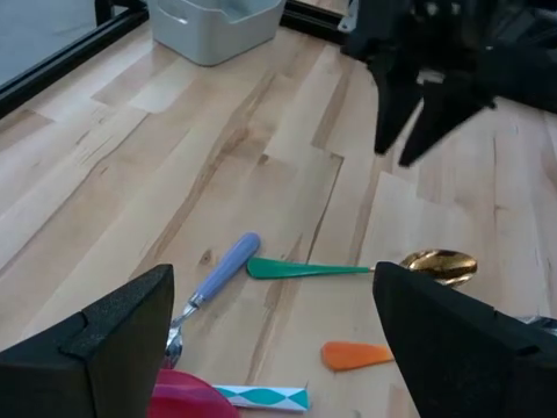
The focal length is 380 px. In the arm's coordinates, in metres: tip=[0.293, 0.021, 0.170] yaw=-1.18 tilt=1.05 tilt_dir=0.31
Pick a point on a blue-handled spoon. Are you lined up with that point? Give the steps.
Blue-handled spoon: pixel (219, 269)
Where the gripper would land if lowered straight down: (224, 408)
Gap right in the picture ≈ -0.005 m
Gap up in the picture ≈ 0.109 m
Picture right, in the arm's axes = (cos(yaw), sin(yaw)) = (cos(-1.18), sin(-1.18)) = (0.381, -0.925)
Picture up, in the arm's axes = (-sin(yaw), cos(yaw)) = (0.925, 0.381)
Move = gap right × picture right + gap up × picture up = -0.005 × (0.381, -0.925) + 0.109 × (0.925, 0.381) = (0.099, 0.046) m
New position = tip + move = (0.293, 0.021) + (0.099, 0.046) = (0.392, 0.067) m
Length of the move = √(0.099² + 0.046²) = 0.109 m
Lined up (within 0.02 m)? 0.109 ≥ 0.02, so no
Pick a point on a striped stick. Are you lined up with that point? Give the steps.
Striped stick: pixel (261, 398)
Where the gripper would land if lowered straight down: (224, 408)
Gap right in the picture ≈ 0.026 m
Gap up in the picture ≈ 0.011 m
Picture right, in the arm's axes = (cos(yaw), sin(yaw)) = (cos(-1.18), sin(-1.18)) = (0.381, -0.925)
Picture up, in the arm's axes = (-sin(yaw), cos(yaw)) = (0.925, 0.381)
Move = gap right × picture right + gap up × picture up = 0.026 × (0.381, -0.925) + 0.011 × (0.925, 0.381) = (0.020, -0.020) m
New position = tip + move = (0.293, 0.021) + (0.020, -0.020) = (0.313, 0.001) m
Length of the move = √(0.020² + (-0.020)²) = 0.028 m
Lined up (within 0.02 m)? 0.028 ≥ 0.02, so no
